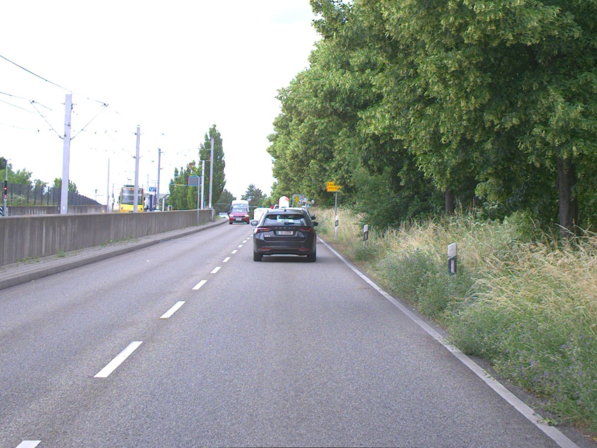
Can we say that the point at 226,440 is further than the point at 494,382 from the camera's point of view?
No

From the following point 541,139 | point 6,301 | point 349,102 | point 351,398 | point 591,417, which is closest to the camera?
point 591,417

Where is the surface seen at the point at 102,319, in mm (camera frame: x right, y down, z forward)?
(-2625, 1273, 17118)

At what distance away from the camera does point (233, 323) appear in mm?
16698

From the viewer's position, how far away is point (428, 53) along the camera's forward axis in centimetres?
1803

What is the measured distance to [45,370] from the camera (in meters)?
11.9

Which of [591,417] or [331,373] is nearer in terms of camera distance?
[591,417]

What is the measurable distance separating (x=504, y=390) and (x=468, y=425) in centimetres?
171

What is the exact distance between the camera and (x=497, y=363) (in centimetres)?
1237

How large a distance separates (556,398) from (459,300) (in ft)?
18.5

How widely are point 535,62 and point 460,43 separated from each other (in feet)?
7.59

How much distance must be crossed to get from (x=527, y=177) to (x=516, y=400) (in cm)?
1134

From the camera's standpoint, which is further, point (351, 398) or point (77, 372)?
point (77, 372)

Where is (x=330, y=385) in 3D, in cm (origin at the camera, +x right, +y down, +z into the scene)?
(27, 138, 1107)

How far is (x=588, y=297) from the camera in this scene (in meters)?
11.1

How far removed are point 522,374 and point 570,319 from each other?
0.66 meters

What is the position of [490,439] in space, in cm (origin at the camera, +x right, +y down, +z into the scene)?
(128, 143, 856)

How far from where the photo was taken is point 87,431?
28.7 ft

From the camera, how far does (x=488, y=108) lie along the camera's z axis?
1670 cm

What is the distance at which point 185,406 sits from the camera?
980 centimetres

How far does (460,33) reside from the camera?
15858 mm

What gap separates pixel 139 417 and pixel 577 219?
11377 millimetres

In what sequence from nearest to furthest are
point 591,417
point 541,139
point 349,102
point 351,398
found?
1. point 591,417
2. point 351,398
3. point 541,139
4. point 349,102
